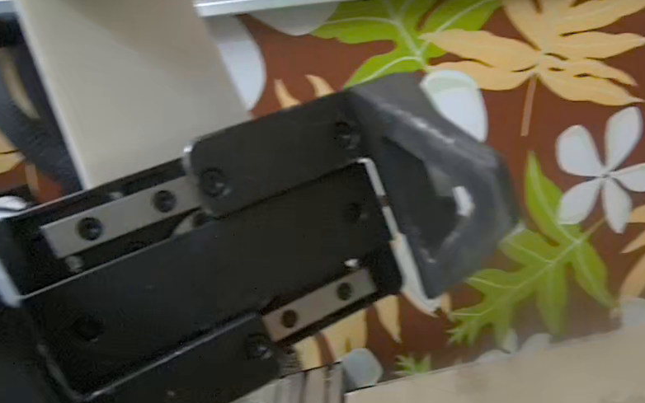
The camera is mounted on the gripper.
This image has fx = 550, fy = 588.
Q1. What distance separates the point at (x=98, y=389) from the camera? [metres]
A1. It's 0.162 metres away.

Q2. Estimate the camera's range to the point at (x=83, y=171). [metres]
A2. I'd say 0.179 metres.

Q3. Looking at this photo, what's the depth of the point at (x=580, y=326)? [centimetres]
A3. The point at (x=580, y=326) sits about 68.5 centimetres away.

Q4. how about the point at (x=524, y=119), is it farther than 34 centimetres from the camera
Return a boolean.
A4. True

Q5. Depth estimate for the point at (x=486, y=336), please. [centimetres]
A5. Close to 69.5 centimetres.

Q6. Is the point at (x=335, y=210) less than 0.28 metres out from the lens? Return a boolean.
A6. True

